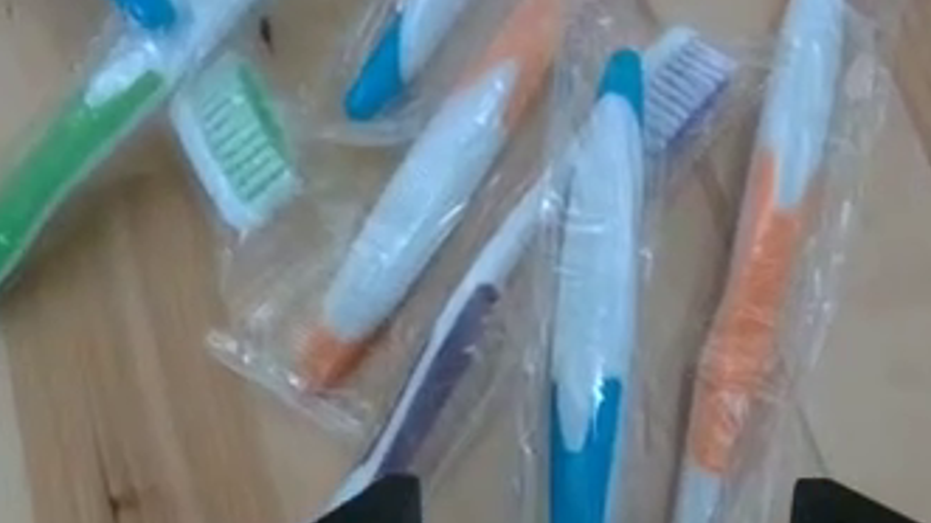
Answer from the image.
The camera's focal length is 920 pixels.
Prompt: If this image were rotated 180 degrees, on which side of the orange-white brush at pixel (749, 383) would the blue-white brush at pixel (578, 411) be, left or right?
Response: Right

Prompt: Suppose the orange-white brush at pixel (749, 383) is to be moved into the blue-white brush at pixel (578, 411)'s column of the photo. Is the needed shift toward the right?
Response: No

